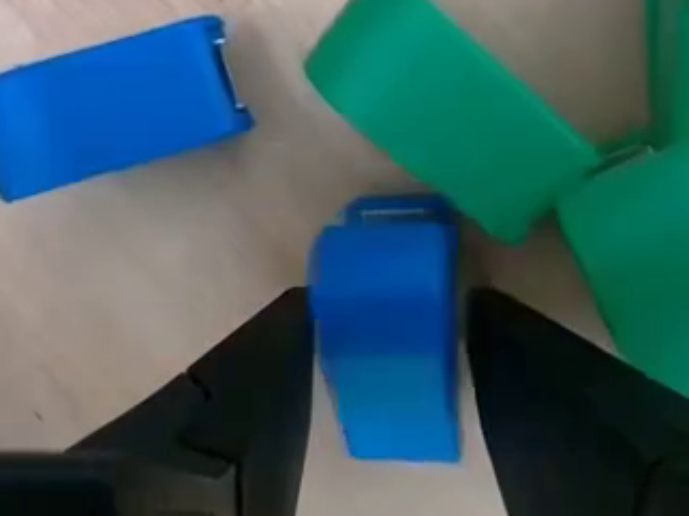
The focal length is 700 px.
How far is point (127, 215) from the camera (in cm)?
11.8
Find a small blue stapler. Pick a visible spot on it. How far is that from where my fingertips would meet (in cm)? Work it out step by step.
Where the fingertips would meet: at (391, 319), depth ≈ 11.0 cm
Small blue stapler: at (386, 330), depth ≈ 9.0 cm
Forward = object depth - fingertip depth = 9.0 - 11.0 = -2.0 cm
Right of the fingertips ≈ -0.2 cm
Down from the fingertips ≈ -0.2 cm
Total distance = √(forward² + right² + down²) = √((-2.0)² + (-0.2)² + (-0.2)²) = 2.0 cm
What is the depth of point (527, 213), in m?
0.084
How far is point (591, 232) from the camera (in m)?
0.082
